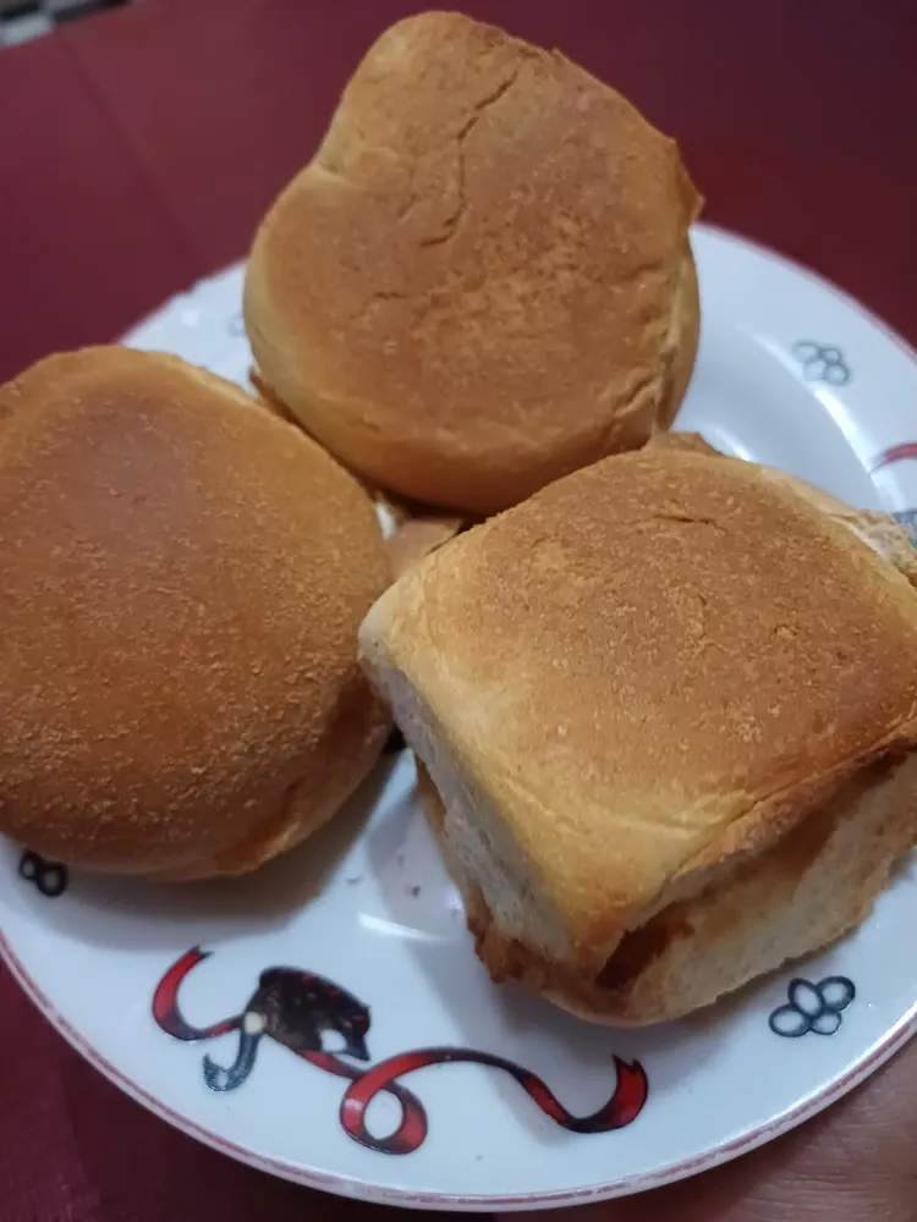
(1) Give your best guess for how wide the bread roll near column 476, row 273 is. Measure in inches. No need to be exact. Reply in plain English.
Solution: The bread roll near column 476, row 273 is roughly 3 in across.
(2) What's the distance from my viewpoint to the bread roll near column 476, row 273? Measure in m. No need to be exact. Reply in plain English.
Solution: In this image, the depth of the bread roll near column 476, row 273 is roughly 0.27 m.
